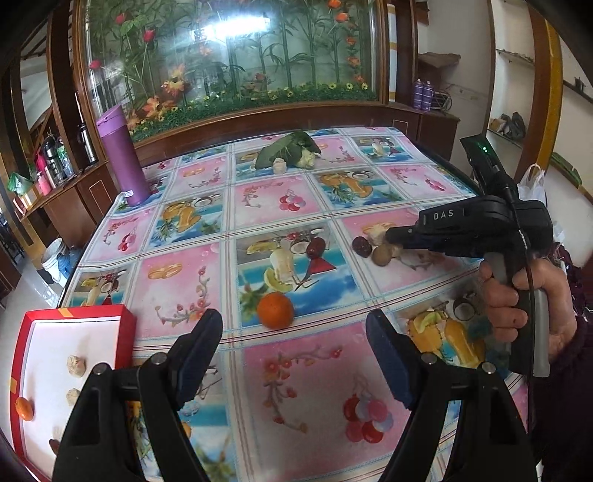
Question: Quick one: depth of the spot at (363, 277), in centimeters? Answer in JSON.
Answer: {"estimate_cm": 23.6}

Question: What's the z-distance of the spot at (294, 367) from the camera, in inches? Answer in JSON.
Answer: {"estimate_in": 6.8}

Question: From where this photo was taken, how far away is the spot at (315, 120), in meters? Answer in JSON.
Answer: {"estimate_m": 1.144}

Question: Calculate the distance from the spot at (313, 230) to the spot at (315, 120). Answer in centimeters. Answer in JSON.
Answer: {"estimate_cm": 111.6}

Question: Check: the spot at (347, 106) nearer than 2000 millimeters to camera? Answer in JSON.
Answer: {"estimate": true}

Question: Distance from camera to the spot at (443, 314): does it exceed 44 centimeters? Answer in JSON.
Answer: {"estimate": false}

